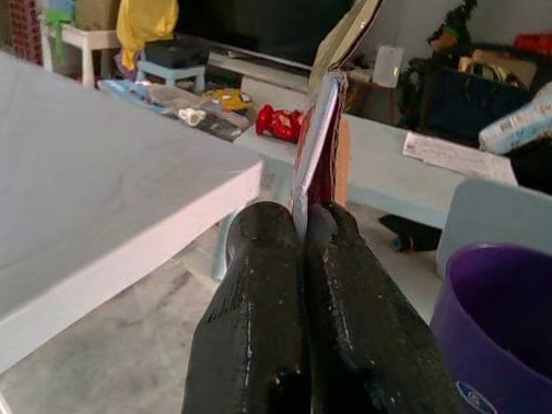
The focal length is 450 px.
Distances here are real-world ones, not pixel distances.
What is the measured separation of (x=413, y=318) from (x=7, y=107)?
23.22 inches

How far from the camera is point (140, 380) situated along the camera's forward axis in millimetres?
1056

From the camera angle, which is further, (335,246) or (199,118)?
(199,118)

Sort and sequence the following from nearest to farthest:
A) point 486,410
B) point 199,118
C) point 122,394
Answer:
1. point 486,410
2. point 122,394
3. point 199,118

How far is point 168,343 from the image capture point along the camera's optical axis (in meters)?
1.154

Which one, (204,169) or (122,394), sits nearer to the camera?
(204,169)

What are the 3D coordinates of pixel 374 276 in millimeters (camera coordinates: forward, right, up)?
(70, 15, -11)

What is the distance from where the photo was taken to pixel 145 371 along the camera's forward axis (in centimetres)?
107.7

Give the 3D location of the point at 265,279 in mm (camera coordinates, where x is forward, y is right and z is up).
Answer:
(69, -2, -11)

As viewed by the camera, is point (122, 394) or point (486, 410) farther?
point (122, 394)

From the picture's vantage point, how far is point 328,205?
3.68 inches

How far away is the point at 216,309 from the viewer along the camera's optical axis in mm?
67

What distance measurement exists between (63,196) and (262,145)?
31.22 inches

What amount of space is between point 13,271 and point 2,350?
2.39 inches

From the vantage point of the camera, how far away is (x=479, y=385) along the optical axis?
1.715 feet

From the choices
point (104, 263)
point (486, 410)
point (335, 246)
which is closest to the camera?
point (335, 246)

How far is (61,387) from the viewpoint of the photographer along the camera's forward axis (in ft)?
3.305

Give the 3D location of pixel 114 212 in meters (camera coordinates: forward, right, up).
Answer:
(0.366, -0.135, -0.005)

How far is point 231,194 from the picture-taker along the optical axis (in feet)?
1.428

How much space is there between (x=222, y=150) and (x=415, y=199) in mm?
661

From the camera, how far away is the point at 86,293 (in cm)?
30.7

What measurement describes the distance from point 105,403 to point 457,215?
0.843m

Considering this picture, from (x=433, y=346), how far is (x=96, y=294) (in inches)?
11.59
